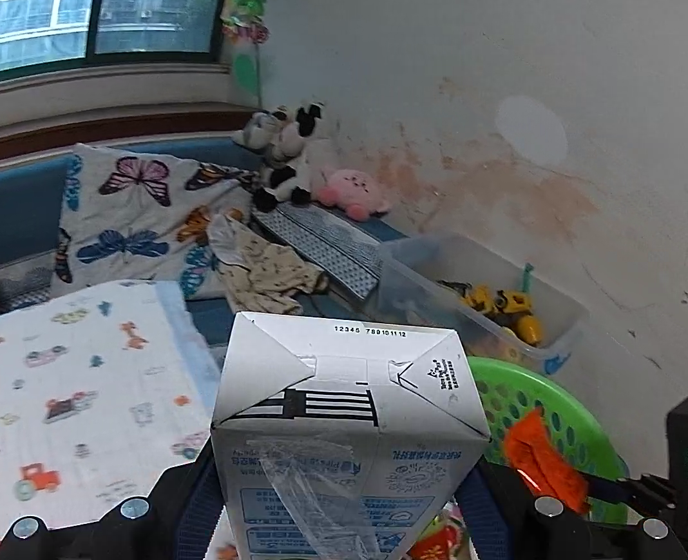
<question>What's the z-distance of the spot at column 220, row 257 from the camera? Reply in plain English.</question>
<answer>The spot at column 220, row 257 appears at a camera distance of 1029 mm.</answer>
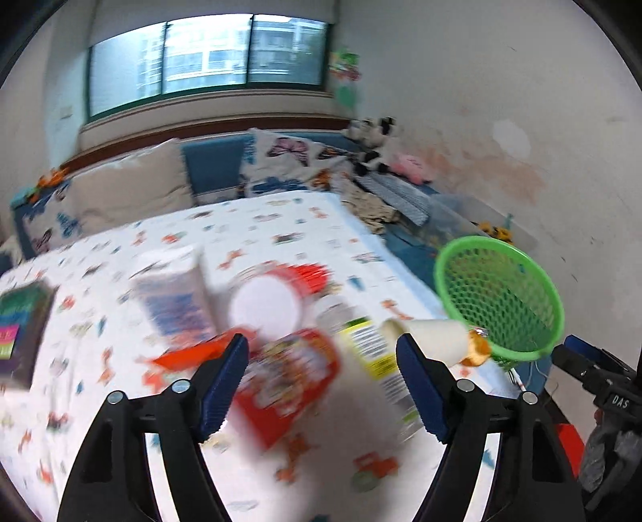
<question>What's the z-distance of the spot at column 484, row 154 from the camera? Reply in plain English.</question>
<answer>The spot at column 484, row 154 appears at a camera distance of 813 mm.</answer>
